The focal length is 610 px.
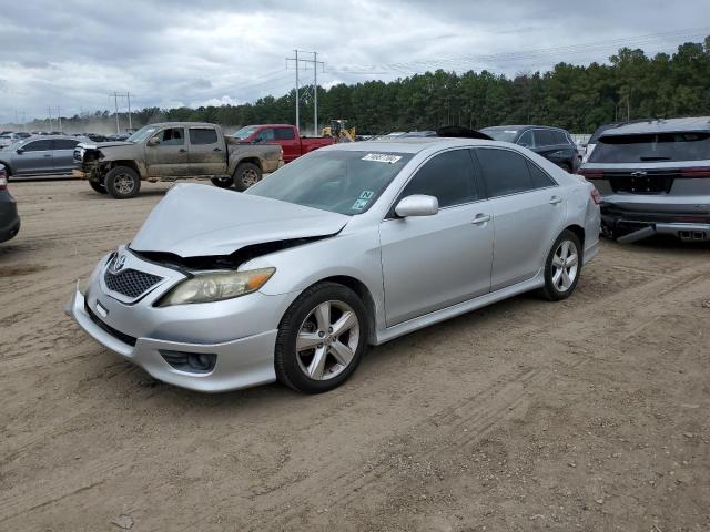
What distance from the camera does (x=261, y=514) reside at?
2.68 m

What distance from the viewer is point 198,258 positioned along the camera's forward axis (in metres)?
3.51

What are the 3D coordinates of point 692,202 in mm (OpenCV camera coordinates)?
(4038, -762, 7293)

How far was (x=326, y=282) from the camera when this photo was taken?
372cm

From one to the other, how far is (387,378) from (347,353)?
0.38 m

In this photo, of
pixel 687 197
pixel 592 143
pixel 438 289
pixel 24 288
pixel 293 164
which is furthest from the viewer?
pixel 592 143

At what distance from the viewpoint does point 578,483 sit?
2.88 m

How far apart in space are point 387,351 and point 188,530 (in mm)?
2212

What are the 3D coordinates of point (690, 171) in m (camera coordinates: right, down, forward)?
(4.02, -1.13, 7.30)

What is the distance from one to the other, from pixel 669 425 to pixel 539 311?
2077 millimetres

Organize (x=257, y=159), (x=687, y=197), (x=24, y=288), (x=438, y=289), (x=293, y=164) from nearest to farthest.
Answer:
1. (x=438, y=289)
2. (x=293, y=164)
3. (x=24, y=288)
4. (x=687, y=197)
5. (x=257, y=159)

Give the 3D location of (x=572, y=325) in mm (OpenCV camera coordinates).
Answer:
(1816, 494, 5082)

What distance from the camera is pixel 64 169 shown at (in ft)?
67.3

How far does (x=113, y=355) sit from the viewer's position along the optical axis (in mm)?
4316

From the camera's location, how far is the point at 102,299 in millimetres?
3754

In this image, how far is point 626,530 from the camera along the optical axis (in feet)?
8.41

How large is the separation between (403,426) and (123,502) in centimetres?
148

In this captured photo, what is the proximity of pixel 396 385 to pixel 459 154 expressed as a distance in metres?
1.95

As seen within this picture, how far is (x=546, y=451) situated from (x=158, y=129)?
14.3 meters

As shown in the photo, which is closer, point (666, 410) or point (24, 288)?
point (666, 410)

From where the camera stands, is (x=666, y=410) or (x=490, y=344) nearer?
(x=666, y=410)

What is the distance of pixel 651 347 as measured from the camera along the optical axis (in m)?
4.57
